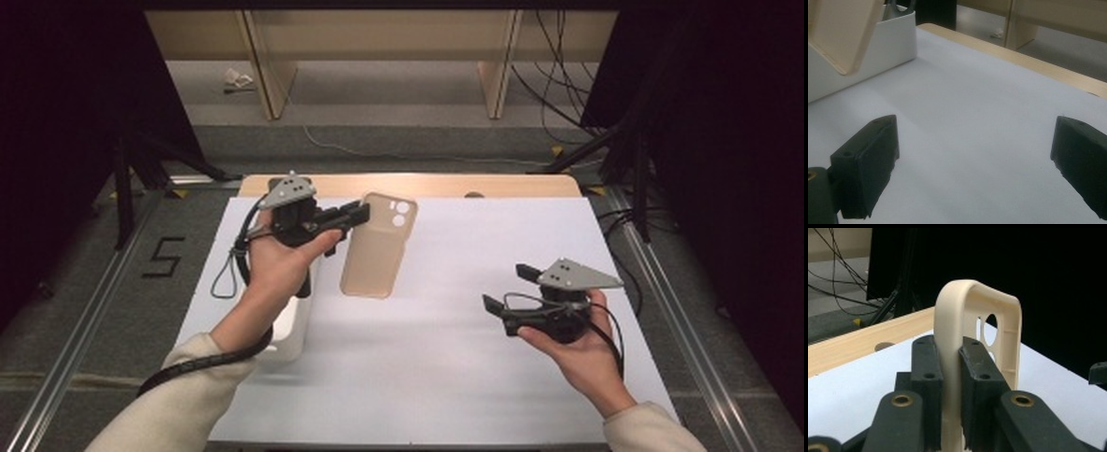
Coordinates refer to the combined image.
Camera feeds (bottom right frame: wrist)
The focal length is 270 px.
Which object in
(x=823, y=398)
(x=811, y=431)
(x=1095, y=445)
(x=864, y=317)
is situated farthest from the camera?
(x=864, y=317)

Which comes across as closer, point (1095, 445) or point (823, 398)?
point (823, 398)

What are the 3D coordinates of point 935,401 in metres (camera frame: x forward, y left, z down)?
(0.079, 0.007, 0.018)

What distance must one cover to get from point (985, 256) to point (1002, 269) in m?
0.101

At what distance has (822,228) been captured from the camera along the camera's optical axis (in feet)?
4.639

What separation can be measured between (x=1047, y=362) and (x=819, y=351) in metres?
0.440

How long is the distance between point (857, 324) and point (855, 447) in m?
1.708

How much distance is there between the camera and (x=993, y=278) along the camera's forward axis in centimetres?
120.3

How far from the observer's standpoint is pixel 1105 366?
0.979ft

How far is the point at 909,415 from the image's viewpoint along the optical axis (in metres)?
0.064

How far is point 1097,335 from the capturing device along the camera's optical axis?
994mm

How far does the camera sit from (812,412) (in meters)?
0.327

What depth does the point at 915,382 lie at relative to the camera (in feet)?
0.252

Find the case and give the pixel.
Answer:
(978, 313)

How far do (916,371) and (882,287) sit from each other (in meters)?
1.588

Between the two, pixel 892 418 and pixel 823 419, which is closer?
pixel 892 418

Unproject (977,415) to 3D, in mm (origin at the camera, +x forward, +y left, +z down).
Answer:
(80, -6, 22)

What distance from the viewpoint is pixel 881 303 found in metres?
1.843
